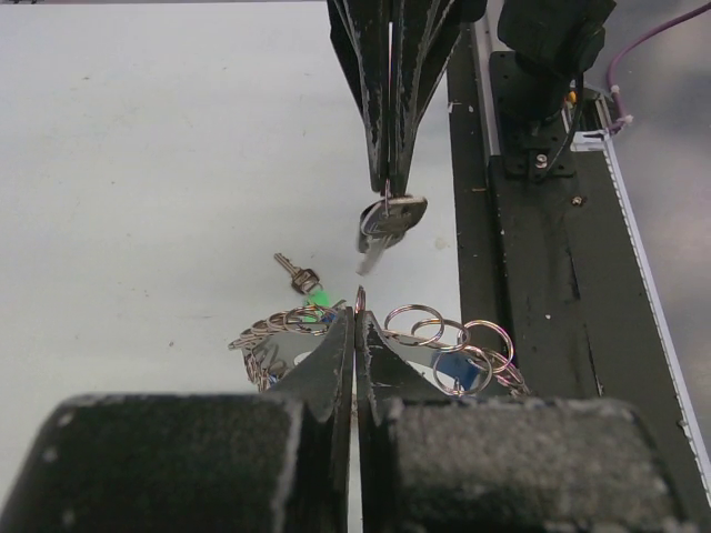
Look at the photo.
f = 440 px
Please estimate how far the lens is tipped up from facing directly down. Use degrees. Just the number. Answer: 31
